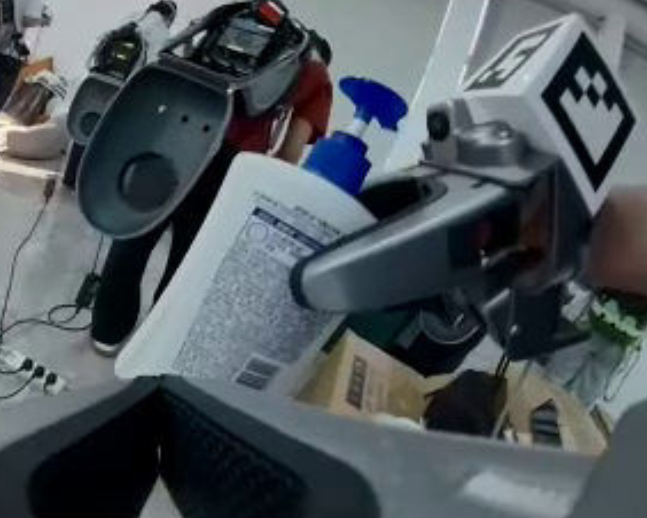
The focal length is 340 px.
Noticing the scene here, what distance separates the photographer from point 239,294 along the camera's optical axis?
16.6cm

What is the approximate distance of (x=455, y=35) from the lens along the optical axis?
2181mm

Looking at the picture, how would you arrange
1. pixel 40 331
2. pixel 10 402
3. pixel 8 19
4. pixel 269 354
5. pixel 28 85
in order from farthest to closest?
pixel 28 85 → pixel 8 19 → pixel 40 331 → pixel 10 402 → pixel 269 354

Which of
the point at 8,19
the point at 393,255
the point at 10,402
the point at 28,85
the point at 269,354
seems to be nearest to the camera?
the point at 393,255

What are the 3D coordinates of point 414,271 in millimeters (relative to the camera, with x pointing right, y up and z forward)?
(40, -6, 165)

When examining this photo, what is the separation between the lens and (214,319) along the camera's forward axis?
16.8cm

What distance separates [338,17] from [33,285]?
8.981ft

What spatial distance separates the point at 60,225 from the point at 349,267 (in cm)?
198.9

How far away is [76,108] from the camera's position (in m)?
1.691

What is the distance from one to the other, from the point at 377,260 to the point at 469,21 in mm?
2700

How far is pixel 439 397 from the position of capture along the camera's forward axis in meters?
0.965

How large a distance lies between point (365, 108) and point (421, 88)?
2.449 meters

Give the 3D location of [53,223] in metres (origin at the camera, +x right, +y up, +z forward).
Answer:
(-1.461, 0.165, 1.509)

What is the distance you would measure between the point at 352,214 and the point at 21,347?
1216 mm

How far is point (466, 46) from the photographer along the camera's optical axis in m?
2.191

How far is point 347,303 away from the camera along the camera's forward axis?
0.166m

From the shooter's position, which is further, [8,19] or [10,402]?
[8,19]

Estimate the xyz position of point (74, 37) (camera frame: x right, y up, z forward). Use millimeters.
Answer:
(-2602, 2554, 2692)

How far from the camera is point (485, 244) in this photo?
17.0cm

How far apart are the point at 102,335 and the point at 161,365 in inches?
44.91

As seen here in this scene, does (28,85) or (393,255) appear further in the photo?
(28,85)

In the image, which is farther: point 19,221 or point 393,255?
point 19,221

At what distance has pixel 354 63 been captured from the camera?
2.463 metres
